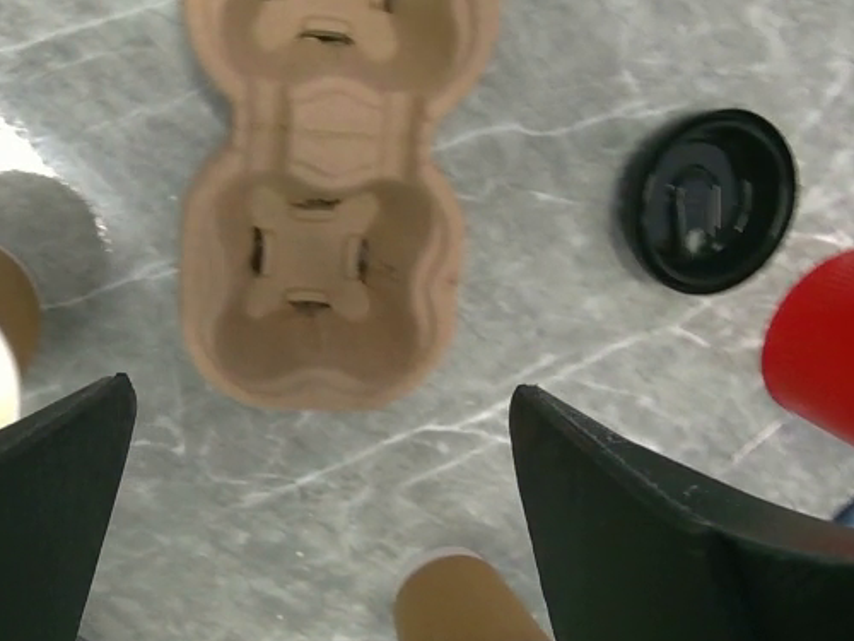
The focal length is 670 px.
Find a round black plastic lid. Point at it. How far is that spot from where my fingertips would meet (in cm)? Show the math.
Where the fingertips would meet: pixel (319, 398), depth ~ 14.9 cm
Round black plastic lid: pixel (711, 190), depth ~ 33.8 cm
Ahead = object depth - fingertip depth = 33.8 - 14.9 = 18.9 cm
Right of the fingertips ~ 19.2 cm
Down from the fingertips ~ -8.3 cm
Straight-line distance = sqrt(ahead**2 + right**2 + down**2) = sqrt(18.9**2 + 19.2**2 + (-8.3)**2) = 28.2 cm
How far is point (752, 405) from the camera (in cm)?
40.0
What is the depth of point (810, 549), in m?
0.065
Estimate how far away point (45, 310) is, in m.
0.299
